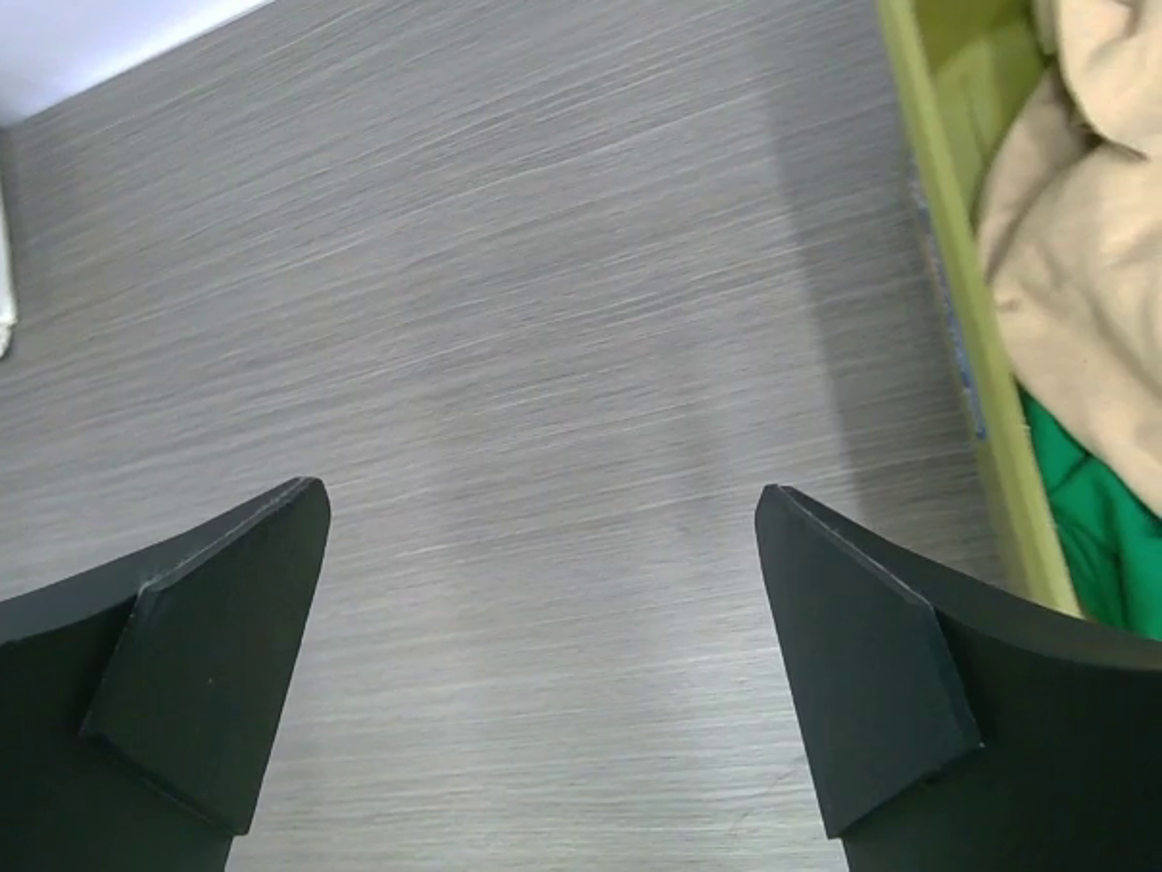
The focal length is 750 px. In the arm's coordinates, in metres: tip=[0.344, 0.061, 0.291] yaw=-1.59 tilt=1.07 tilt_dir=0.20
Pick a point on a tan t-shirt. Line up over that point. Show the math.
Tan t-shirt: at (1086, 200)
Where the gripper would land: (733, 520)
Error right in the image ≈ 0.156 m
Error up in the image ≈ 0.128 m
Image right, in the arm's axes = (cos(yaw), sin(yaw)) = (cos(-1.59), sin(-1.59)) = (-0.019, -1.000)
Image up, in the arm's axes = (-sin(yaw), cos(yaw)) = (1.000, -0.019)
Move = error right × image right + error up × image up = 0.156 × (-0.019, -1.000) + 0.128 × (1.000, -0.019) = (0.125, -0.158) m
New position = tip + move = (0.344, 0.061) + (0.125, -0.158) = (0.469, -0.097) m
Length of the move = √(0.125² + (-0.158)²) = 0.201 m
Lined up before moving (within 0.02 m)? 0.201 ≥ 0.02, so no
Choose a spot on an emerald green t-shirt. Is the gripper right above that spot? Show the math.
Emerald green t-shirt: at (1091, 511)
Where the gripper would land: (733, 520)
Error right in the image ≈ 0.150 m
Error up in the image ≈ 0.003 m
Image right, in the arm's axes = (cos(yaw), sin(yaw)) = (cos(-1.59), sin(-1.59)) = (-0.019, -1.000)
Image up, in the arm's axes = (-sin(yaw), cos(yaw)) = (1.000, -0.019)
Move = error right × image right + error up × image up = 0.150 × (-0.019, -1.000) + 0.003 × (1.000, -0.019) = (0.000, -0.150) m
New position = tip + move = (0.344, 0.061) + (0.000, -0.150) = (0.344, -0.089) m
Length of the move = √(0.000² + (-0.150)²) = 0.150 m
Lined up (within 0.02 m)? 0.150 ≥ 0.02, so no
